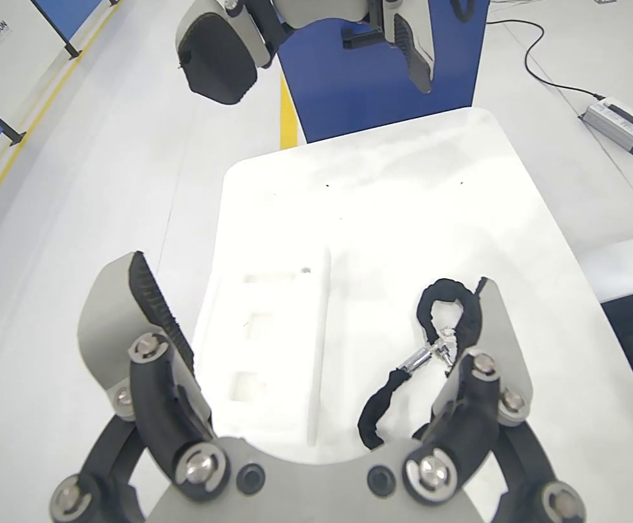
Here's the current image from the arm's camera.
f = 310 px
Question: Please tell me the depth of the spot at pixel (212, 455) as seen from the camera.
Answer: 0.060 meters.

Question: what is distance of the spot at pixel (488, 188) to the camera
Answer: 0.533 meters.

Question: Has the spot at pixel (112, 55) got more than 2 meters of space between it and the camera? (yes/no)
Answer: Yes.

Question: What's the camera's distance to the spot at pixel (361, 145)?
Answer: 0.662 meters.

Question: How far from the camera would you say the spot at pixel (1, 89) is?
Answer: 2.490 meters.

